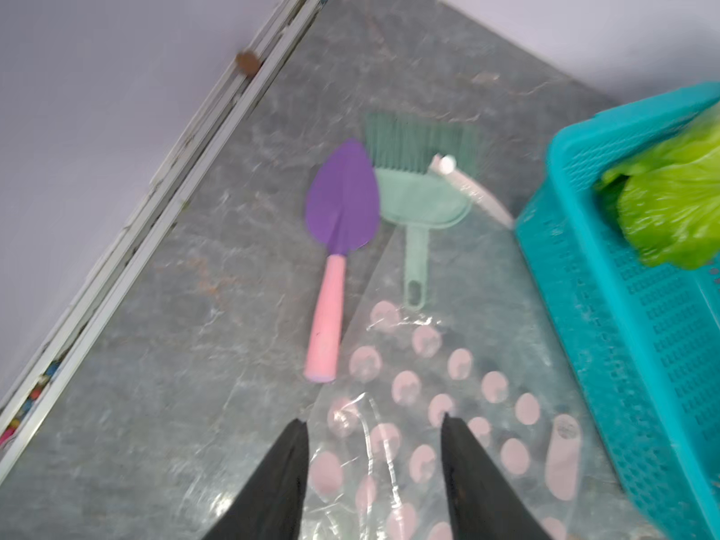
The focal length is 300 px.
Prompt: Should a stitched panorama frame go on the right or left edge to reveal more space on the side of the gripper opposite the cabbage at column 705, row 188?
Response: left

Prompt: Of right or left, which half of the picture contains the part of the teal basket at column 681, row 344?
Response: right

